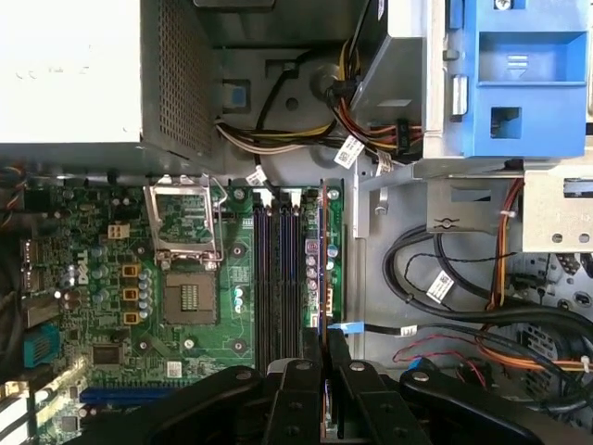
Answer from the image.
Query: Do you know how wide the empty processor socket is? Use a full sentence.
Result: From the image, the width of the empty processor socket is estimated at 0.040 metres.
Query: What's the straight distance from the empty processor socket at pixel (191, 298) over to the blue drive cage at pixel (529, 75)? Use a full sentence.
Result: Measured point to point, the empty processor socket and the blue drive cage are 0.252 metres apart.
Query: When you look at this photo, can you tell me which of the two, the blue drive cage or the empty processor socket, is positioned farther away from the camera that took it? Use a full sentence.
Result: Of the blue drive cage and the empty processor socket, the camera is farther from the empty processor socket.
